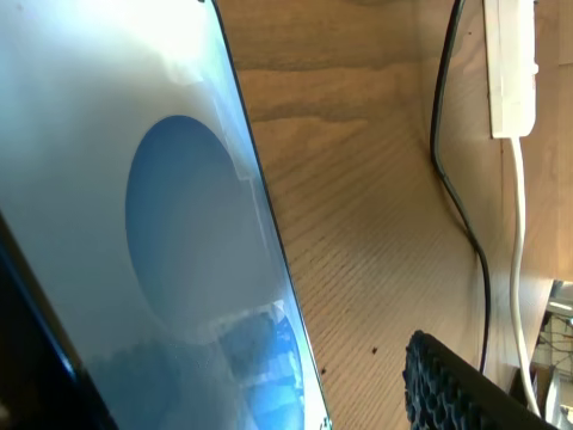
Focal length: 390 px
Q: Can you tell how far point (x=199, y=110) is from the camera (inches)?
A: 3.6 inches.
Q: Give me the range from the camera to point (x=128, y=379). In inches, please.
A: 2.9 inches, roughly.
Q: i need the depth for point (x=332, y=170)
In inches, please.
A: The depth is 5.8 inches.
